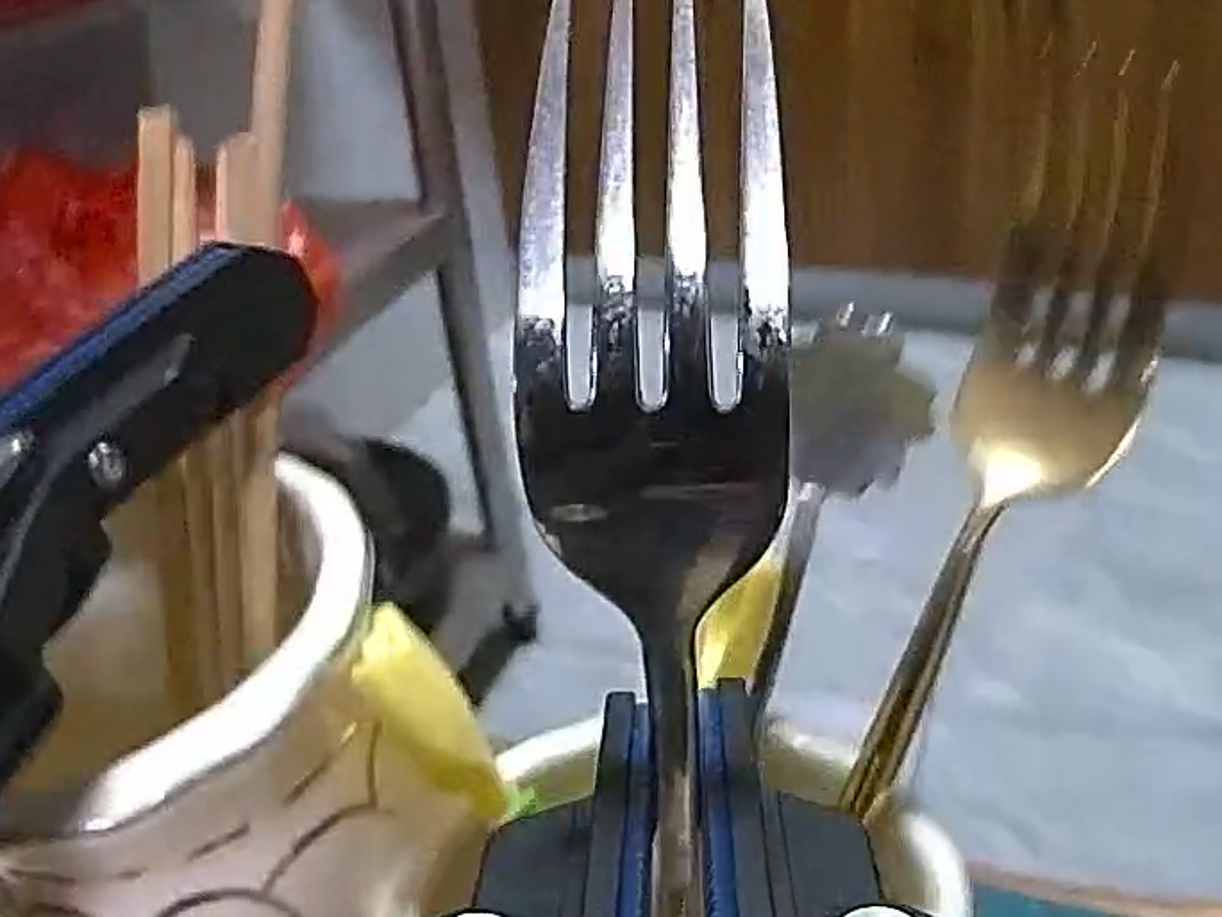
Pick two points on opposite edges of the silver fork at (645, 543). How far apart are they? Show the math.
Actual size ≈ 2.3 cm
Edge pixels: (549, 543), (767, 543)
Size in pixels = 767 - 549 = 218 px
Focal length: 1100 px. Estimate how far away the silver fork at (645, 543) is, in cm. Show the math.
Depth = focal length · actual size / size in pixels = 1100 · 2.3 / 218 = 11.6 cm
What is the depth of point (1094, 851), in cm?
83.5
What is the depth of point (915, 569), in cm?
115.5
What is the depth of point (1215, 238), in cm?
134.9
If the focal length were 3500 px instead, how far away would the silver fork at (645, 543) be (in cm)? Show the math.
Depth = focal length · actual size / size in pixels = 3500 · 2.3 / 218 = 36.9 cm
